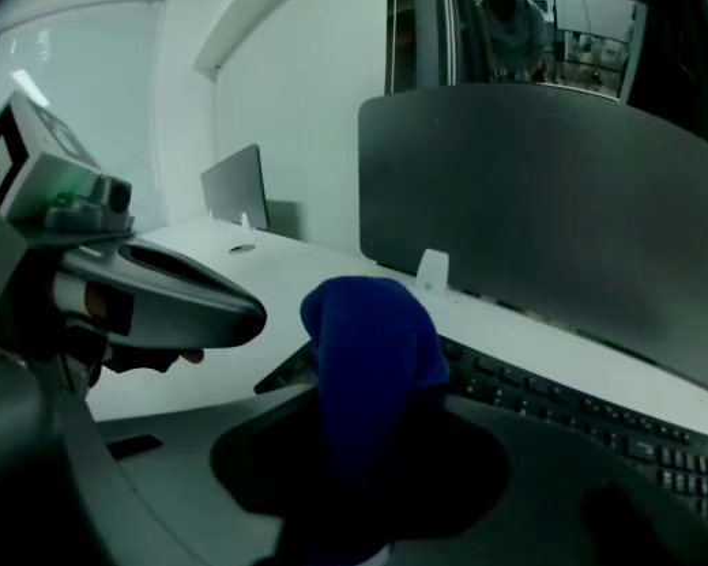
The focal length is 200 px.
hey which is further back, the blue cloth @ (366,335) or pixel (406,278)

pixel (406,278)

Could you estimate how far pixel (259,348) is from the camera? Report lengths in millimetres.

203

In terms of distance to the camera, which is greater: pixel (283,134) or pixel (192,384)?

pixel (283,134)

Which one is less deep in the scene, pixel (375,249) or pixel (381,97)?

pixel (381,97)

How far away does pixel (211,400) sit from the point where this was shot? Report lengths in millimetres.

148

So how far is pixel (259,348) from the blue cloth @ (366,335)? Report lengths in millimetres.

170

